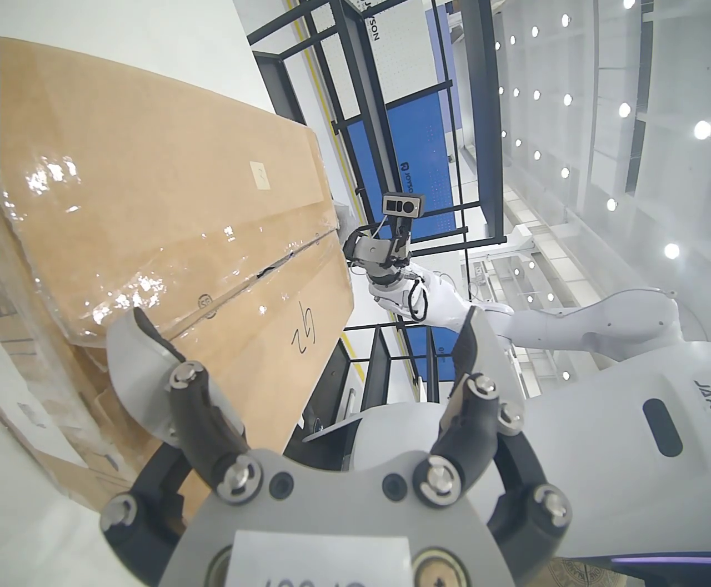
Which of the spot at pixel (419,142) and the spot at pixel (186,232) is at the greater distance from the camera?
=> spot at pixel (419,142)
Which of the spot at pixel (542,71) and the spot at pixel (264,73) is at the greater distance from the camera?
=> spot at pixel (542,71)
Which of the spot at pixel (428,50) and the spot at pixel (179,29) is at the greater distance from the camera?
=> spot at pixel (428,50)
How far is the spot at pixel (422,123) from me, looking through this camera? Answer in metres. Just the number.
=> 2.4
